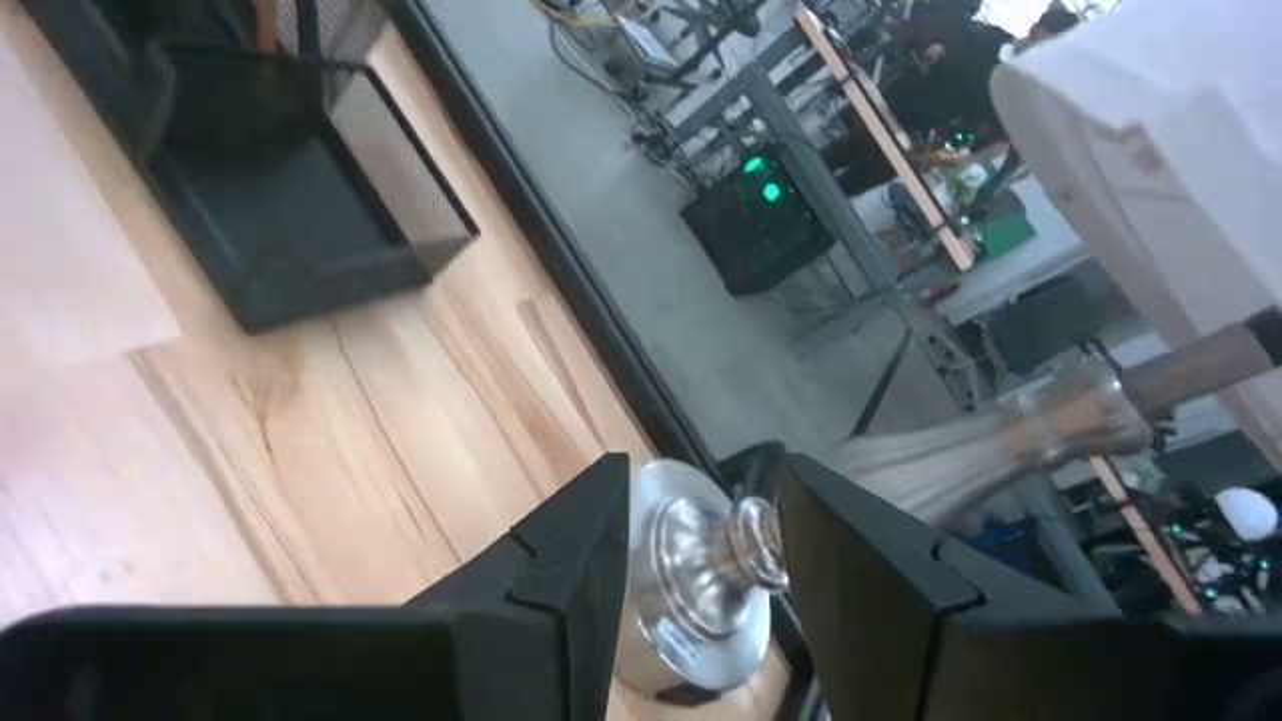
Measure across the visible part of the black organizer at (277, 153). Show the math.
Real size ≈ 12.1 cm
Edge pixels: (152, 191), (371, 43)
Apparent size = √((371 − 152)² + (191 − 43)²) = 264 px
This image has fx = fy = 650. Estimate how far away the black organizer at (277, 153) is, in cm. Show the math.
Depth = focal length × real size / apparent size = 650 × 12.1 / 264 = 29.8 cm
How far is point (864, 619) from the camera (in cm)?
7.4
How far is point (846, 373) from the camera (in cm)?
338.7
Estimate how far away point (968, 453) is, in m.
0.266
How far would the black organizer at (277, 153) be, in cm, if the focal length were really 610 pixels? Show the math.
Depth = focal length × real size / apparent size = 610 × 12.1 / 264 = 28.0 cm
